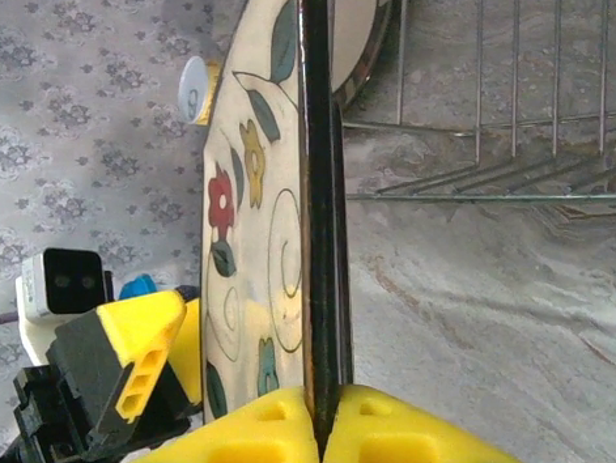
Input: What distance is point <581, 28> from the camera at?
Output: It's about 29.2 centimeters away.
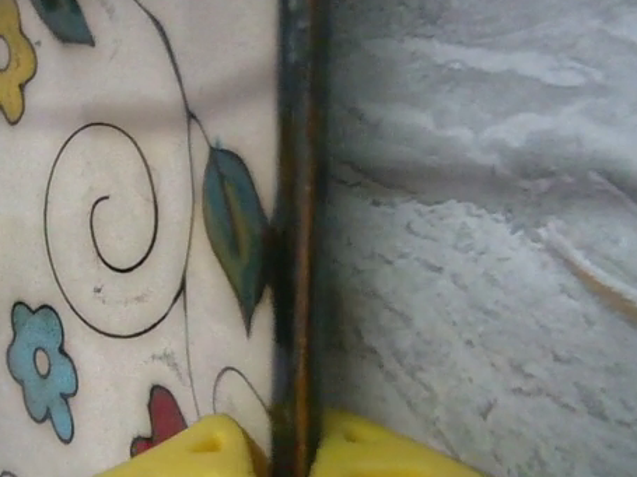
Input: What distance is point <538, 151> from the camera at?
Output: It's about 7.6 centimeters away.
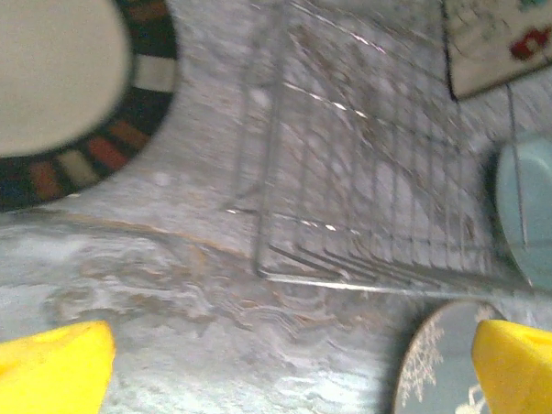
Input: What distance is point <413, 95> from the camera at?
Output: It's about 41.0 centimeters away.
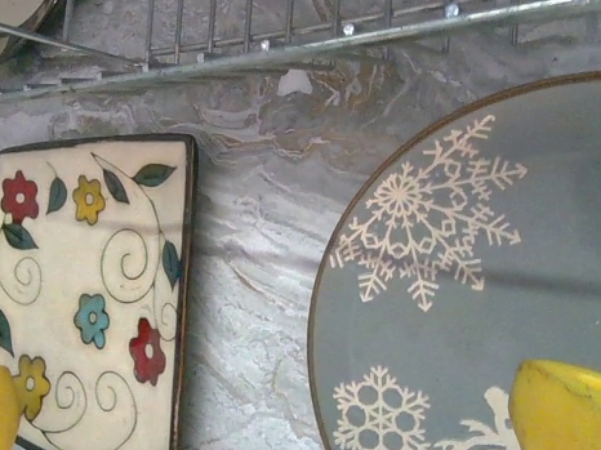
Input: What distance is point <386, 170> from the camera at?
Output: It's about 22.0 centimeters away.
